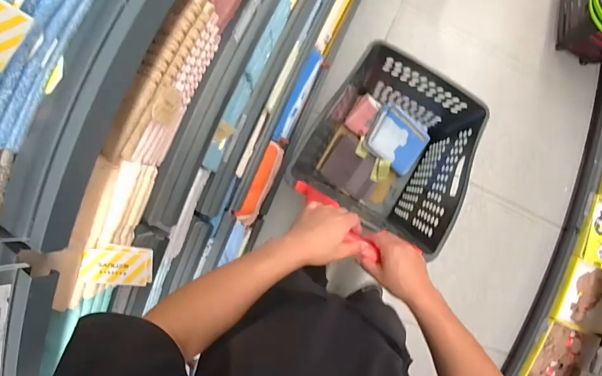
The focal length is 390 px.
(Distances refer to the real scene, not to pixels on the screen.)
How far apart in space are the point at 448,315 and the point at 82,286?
0.473 m

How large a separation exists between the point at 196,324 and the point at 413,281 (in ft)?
1.017

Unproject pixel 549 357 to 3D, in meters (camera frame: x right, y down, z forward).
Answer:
(1.117, 0.804, 1.403)

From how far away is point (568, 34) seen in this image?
151.6cm

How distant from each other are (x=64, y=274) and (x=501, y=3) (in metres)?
2.119

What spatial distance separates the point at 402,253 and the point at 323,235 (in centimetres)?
13.3

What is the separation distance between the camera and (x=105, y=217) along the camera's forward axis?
0.404 m

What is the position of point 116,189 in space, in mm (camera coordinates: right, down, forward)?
(-211, 4, 410)

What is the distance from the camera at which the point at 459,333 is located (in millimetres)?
475

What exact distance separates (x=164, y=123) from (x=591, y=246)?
176.1 centimetres

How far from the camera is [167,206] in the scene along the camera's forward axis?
504 mm

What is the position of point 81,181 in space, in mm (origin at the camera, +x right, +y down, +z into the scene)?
(-160, -3, 252)

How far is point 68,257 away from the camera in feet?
1.178

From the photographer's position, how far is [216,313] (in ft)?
1.422

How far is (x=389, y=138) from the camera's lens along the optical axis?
1.321 m

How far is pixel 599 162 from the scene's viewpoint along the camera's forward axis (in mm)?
1462

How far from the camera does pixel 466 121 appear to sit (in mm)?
1139
